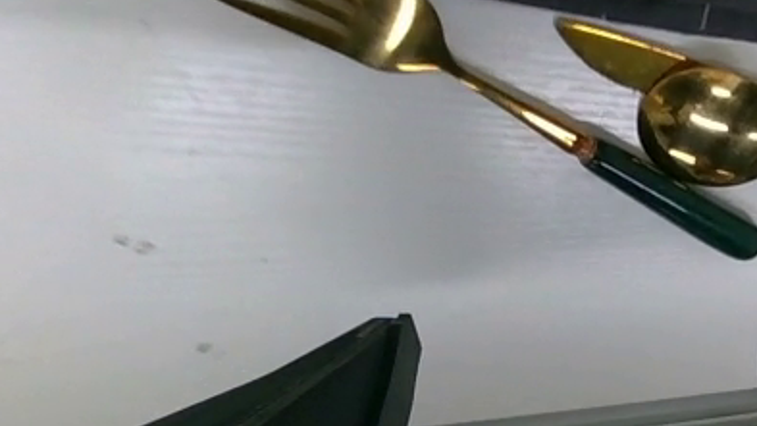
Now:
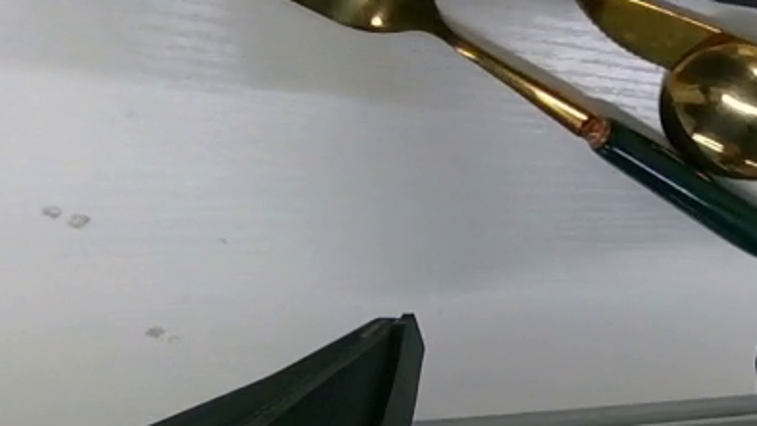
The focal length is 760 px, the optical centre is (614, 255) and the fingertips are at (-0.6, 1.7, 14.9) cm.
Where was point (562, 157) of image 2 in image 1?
[557, 173]
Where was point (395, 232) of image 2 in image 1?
[411, 244]
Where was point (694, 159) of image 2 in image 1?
[671, 170]
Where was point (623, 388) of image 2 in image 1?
[620, 388]
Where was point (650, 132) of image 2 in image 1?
[631, 148]
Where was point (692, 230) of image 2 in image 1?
[672, 234]
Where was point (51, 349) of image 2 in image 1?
[113, 367]
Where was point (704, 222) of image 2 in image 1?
[683, 226]
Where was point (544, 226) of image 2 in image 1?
[543, 236]
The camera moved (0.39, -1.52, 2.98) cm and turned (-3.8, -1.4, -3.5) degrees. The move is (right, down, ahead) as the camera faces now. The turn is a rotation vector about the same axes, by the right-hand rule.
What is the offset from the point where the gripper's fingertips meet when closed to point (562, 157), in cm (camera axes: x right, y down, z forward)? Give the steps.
Match in image 1: (557, 173)
Lens distortion: small
Without the rotation = (557, 173) rotated by (3.8, 1.4, 3.5) degrees = (582, 119)
Parallax in y = 119 - 157 = -38 px
Pixels from centre = 119 - 255 = -136 px
Depth = (focal length · move down - pixels from centre · move ahead) / parallax = (760 · (-1.52) - (-136) · 2.98) / (-38) = (-1155.2 - (-405.28)) / (-38) = -749.92 / (-38) = 19.7 cm
Right of the camera = (x - centre x) · depth / focal length = (562 - 614) · 19.7 / 760 = -1.3 cm
Down from the camera = (y - centre y) · depth / focal length = (157 - 255) · 19.7 / 760 = -2.5 cm
Offset = (right, down, depth) - fingertips = (-1.3, -2.5, 19.7) - (-0.6, 1.7, 14.9) = (-0.7, -4.2, 4.8) cm
Between the fingers? no
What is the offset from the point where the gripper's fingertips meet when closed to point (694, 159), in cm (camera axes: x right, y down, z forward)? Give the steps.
Match in image 1: (671, 170)
Lens distortion: small
Without the rotation = (671, 170) rotated by (3.8, 1.4, 3.5) degrees = (697, 123)
Parallax in y = 123 - 159 = -36 px
Pixels from centre = 123 - 255 = -132 px
Depth = (focal length · move down - pixels from centre · move ahead) / parallax = (760 · (-1.52) - (-132) · 2.98) / (-36) = (-1155.2 - (-393.36)) / (-36) = -761.84 / (-36) = 21.2 cm
Right of the camera = (x - centre x) · depth / focal length = (694 - 614) · 21.2 / 760 = 2.2 cm
Down from the camera = (y - centre y) · depth / focal length = (159 - 255) · 21.2 / 760 = -2.7 cm
Offset = (right, down, depth) - fingertips = (2.2, -2.7, 21.2) - (-0.6, 1.7, 14.9) = (2.8, -4.4, 6.3) cm
Between the fingers? no
